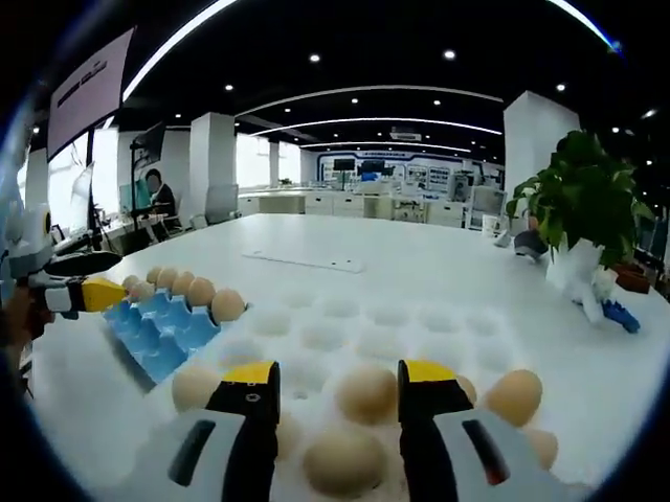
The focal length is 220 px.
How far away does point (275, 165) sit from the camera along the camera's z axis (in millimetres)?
5808

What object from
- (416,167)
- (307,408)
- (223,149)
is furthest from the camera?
(416,167)

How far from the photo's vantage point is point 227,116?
11.643ft

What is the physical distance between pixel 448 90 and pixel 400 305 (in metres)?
4.094

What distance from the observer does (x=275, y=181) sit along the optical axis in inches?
232.83

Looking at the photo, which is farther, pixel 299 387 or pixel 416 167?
pixel 416 167

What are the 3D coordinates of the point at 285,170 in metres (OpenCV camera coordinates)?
(-1.554, -2.602, 5.969)

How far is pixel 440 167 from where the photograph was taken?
568.0 cm

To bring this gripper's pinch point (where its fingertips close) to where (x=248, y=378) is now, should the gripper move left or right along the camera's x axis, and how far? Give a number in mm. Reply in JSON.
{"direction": "left", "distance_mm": 54}

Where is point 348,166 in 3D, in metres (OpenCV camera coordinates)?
(0.254, -2.460, 5.476)

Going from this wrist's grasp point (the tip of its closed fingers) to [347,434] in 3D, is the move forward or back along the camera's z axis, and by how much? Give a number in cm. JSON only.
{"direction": "back", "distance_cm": 3.2}

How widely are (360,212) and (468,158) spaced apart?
5156 mm

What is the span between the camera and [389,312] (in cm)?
23.1

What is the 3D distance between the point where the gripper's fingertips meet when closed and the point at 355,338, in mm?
66

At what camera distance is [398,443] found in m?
0.087

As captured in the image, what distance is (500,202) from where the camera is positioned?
2.106m

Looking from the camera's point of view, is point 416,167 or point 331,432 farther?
point 416,167

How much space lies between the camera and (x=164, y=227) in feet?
6.123

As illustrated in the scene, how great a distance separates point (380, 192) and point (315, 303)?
106.64 inches

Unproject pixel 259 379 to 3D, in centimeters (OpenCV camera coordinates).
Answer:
(-3.7, 5.5, 8.7)

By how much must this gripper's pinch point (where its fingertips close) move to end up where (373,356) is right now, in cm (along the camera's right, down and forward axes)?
(1.7, 2.4, 4.2)

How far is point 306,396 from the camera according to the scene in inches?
5.04

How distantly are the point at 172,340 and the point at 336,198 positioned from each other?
2680mm

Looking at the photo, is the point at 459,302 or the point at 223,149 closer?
the point at 459,302

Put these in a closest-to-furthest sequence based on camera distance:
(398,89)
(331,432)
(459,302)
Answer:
(331,432)
(459,302)
(398,89)

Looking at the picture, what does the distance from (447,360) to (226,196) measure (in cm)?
270.1

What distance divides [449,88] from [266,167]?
17.150 feet
